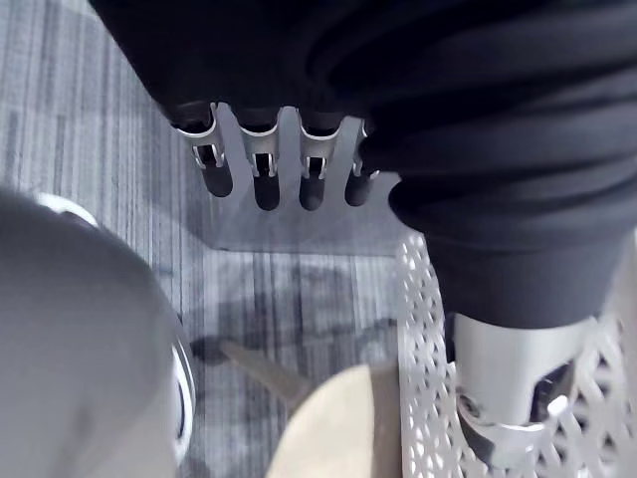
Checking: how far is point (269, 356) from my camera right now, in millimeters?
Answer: around 622 mm
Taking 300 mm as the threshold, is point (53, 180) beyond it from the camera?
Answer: yes
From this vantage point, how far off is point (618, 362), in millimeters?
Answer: around 100 mm
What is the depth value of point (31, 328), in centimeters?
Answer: around 13.1 cm
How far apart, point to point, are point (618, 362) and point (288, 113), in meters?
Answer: around 0.240 m
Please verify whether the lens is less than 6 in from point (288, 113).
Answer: no
